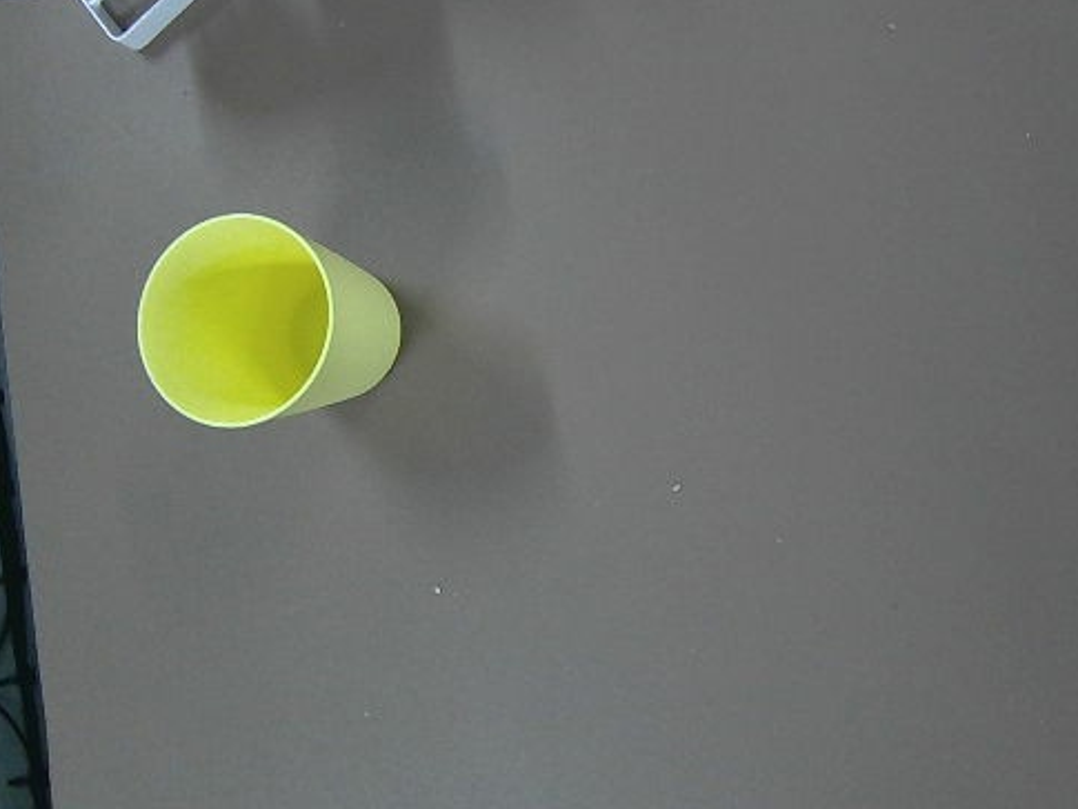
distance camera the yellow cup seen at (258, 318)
42.5 cm

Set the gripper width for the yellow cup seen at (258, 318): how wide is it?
9.4 cm

